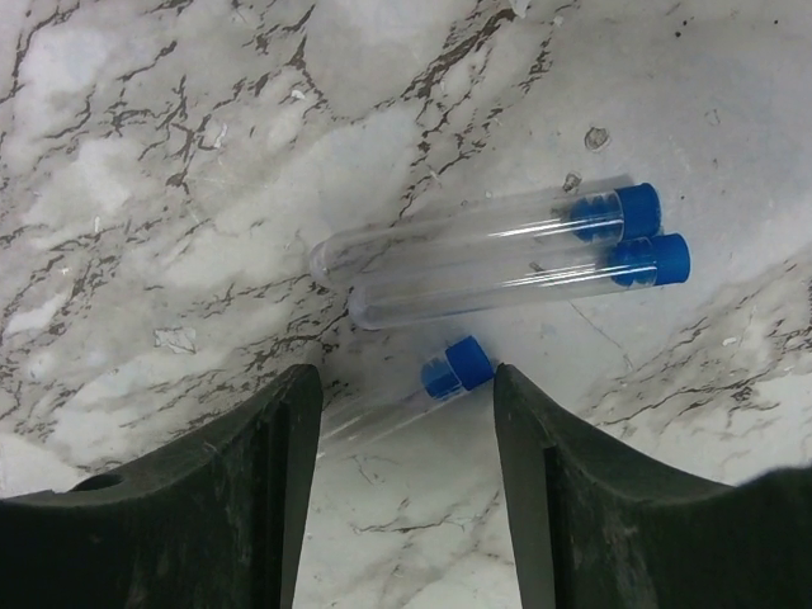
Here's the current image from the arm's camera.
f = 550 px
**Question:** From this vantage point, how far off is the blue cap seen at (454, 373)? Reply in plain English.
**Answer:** Looking through the camera, the blue cap seen at (454, 373) is about 15.1 centimetres away.

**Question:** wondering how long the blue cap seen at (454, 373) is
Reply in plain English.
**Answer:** End to end, the blue cap seen at (454, 373) spans about 1.9 centimetres.

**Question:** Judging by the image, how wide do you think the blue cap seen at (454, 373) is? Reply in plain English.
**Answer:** Measured across, the blue cap seen at (454, 373) comes to 1.2 centimetres.

